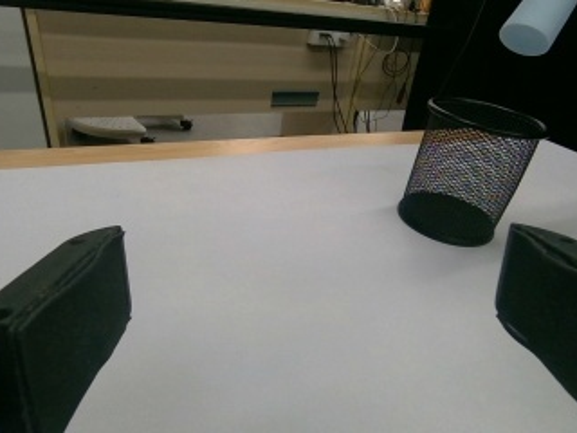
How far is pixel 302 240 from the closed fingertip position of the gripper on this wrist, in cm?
17.9

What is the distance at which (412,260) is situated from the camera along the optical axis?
0.292 m

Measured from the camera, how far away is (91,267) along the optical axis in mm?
71

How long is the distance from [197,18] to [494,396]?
104.0 cm

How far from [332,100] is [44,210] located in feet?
4.857

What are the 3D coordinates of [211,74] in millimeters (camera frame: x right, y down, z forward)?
(-275, -507, 1384)

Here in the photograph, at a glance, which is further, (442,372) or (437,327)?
(437,327)

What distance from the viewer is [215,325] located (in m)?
0.209

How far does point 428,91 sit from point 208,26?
2.732ft

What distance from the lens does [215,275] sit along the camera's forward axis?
0.803 ft

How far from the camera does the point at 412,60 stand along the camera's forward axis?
1.652 m

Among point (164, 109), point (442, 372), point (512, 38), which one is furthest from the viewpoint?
point (164, 109)

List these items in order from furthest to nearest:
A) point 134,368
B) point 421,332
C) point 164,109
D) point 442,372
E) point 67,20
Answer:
point 164,109
point 67,20
point 421,332
point 442,372
point 134,368

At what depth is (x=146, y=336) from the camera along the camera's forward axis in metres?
0.195

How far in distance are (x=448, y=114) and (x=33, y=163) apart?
374 millimetres

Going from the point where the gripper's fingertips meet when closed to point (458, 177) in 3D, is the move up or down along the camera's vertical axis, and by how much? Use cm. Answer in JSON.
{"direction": "up", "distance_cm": 3.6}

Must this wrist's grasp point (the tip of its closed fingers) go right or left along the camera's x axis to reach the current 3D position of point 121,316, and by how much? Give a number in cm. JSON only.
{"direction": "left", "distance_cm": 4.1}

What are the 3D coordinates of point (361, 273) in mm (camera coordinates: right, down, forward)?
(49, 39, 269)

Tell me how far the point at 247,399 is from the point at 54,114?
130.3cm

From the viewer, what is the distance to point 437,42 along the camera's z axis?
1.419 metres

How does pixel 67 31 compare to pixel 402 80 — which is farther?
pixel 402 80

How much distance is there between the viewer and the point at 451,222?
0.313 m

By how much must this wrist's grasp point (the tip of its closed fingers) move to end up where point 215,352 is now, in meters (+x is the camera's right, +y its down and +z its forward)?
(-0.042, 0.062, 0.081)

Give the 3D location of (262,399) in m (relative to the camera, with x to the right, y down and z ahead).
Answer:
(-0.012, 0.083, 0.176)

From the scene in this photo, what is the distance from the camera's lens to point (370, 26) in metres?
1.267

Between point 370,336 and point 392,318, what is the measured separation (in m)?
0.023

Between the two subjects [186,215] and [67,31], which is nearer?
[186,215]
